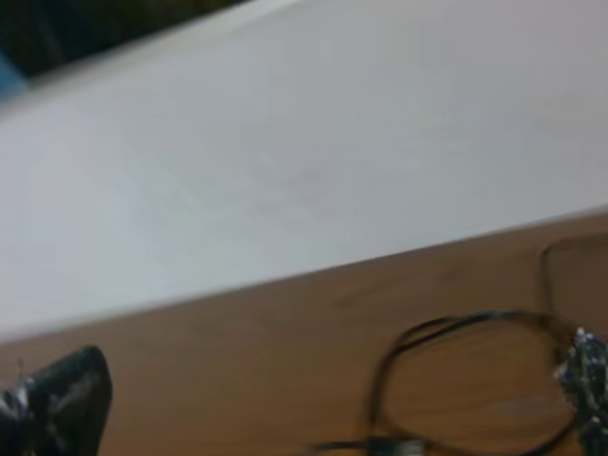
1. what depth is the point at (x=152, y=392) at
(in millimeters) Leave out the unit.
525
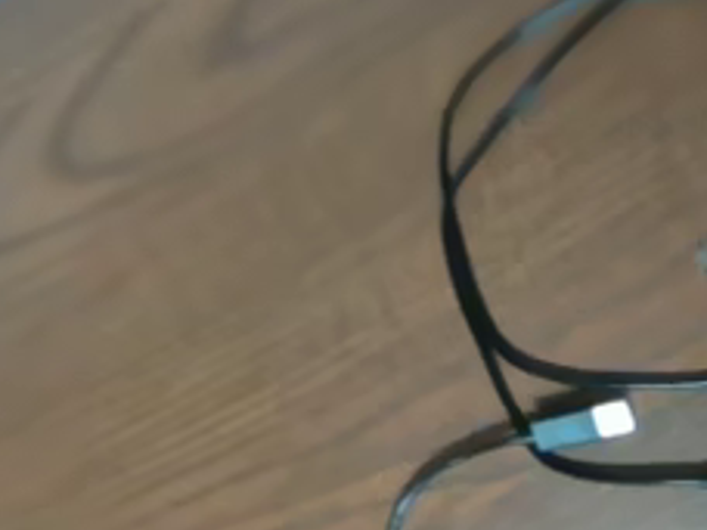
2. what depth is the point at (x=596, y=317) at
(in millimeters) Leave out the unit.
411
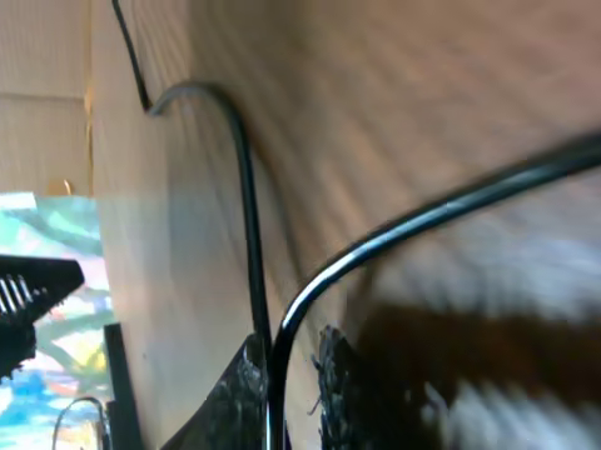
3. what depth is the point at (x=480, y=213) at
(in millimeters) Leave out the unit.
67
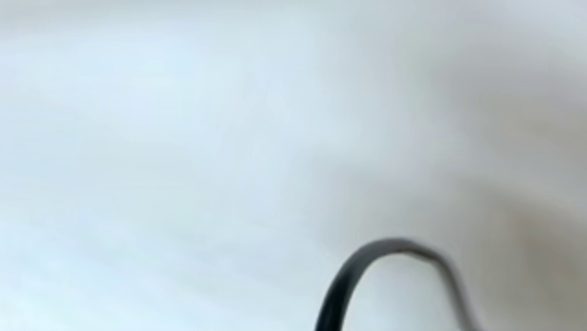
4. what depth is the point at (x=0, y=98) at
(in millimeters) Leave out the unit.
310
